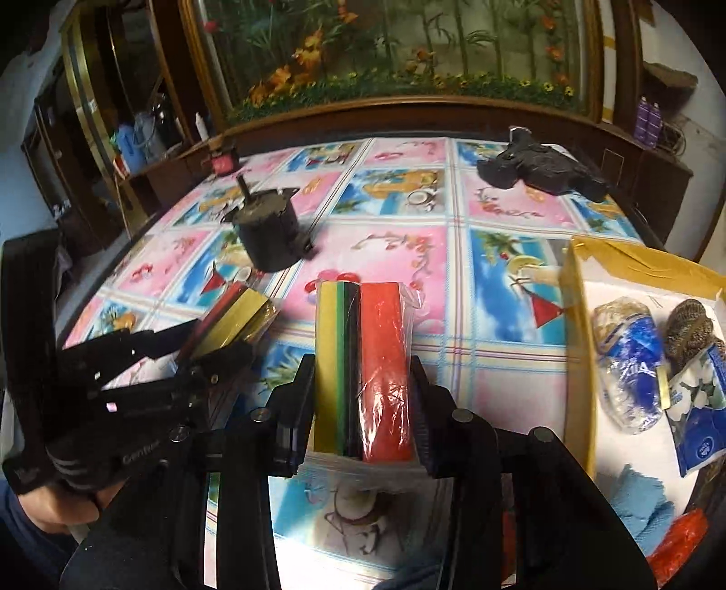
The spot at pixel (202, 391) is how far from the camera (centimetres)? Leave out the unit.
12
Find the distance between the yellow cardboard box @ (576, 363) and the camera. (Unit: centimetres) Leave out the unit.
13
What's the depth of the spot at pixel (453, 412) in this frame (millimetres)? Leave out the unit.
77
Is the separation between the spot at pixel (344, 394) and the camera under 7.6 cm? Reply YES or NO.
NO
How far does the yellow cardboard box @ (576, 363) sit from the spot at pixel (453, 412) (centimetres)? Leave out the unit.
11
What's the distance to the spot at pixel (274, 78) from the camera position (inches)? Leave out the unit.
38
